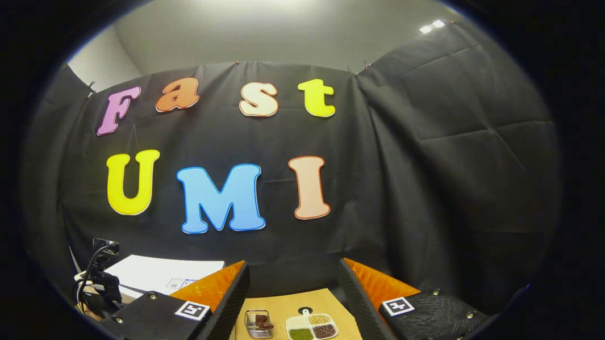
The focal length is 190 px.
Estimate the distance between the camera and the spot at (389, 250).
(a) 216 millimeters
(b) 393 millimeters
(c) 715 millimeters
(d) 1301 millimeters
c
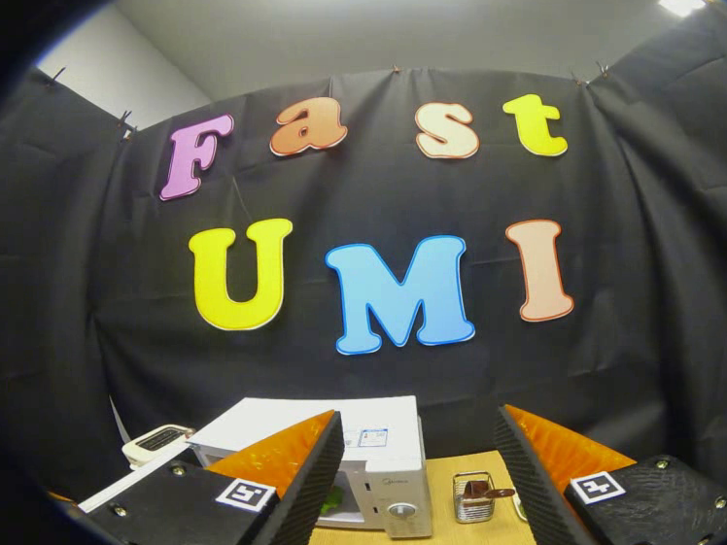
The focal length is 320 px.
Estimate the distance between the camera and the spot at (396, 405).
(a) 339 millimeters
(b) 126 millimeters
(c) 206 millimeters
(d) 558 millimeters
d
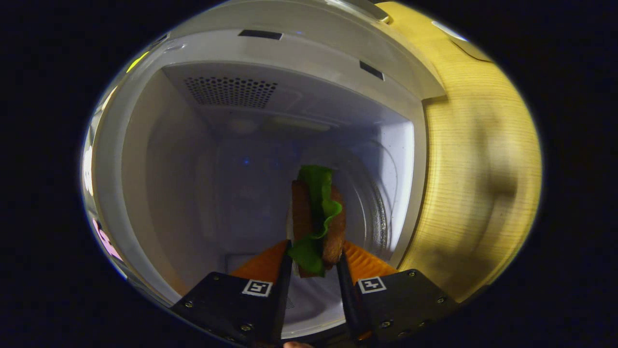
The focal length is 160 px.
Estimate the distance between the camera and the spot at (299, 79).
(a) 61 millimeters
(b) 183 millimeters
(c) 106 millimeters
(d) 35 millimeters
a
